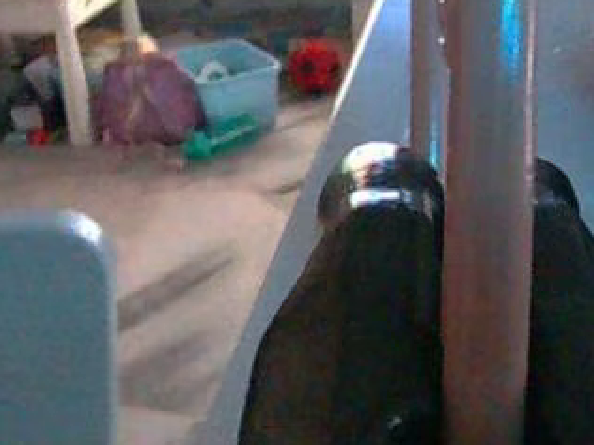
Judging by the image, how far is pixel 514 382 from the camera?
60 mm

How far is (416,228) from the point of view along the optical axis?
0.072 m

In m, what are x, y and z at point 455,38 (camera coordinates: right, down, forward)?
(0.013, -0.015, 0.060)

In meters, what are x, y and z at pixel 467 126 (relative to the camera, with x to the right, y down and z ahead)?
(0.013, -0.008, 0.059)

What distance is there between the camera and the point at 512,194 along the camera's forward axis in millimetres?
59

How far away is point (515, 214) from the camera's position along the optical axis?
5.9 centimetres

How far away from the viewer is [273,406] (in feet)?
0.202

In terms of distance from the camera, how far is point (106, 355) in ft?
1.563

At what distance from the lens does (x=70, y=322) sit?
0.451 metres

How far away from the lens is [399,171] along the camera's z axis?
84 millimetres

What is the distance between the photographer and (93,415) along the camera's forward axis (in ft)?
1.588
